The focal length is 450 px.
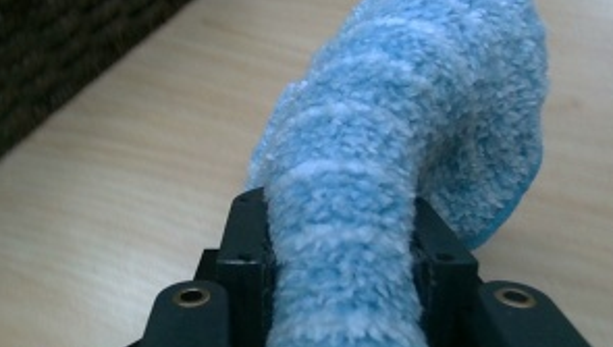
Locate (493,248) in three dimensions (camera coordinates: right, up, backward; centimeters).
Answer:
(7.5, -3.0, -18.4)

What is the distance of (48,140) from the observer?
224 millimetres

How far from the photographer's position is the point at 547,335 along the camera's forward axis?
6.3 cm

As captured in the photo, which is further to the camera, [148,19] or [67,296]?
[148,19]

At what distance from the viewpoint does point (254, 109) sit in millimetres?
235

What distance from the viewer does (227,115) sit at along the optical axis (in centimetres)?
23.2

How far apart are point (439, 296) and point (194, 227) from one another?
13.6 cm

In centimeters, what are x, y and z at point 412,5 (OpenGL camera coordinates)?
(2.3, 3.6, -10.1)

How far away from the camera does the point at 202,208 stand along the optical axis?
0.648ft

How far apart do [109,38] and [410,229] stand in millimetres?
228

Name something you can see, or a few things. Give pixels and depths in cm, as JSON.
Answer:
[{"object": "cloth", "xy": [429, 79], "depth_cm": 9.1}]

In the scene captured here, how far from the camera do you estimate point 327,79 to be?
0.303ft

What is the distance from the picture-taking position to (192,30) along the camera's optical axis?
0.278m

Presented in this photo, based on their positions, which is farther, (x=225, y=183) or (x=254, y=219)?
(x=225, y=183)

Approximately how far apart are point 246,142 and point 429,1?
134 millimetres

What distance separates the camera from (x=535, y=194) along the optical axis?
0.200 m

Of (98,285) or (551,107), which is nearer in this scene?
(98,285)

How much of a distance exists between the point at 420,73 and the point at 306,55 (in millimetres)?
178
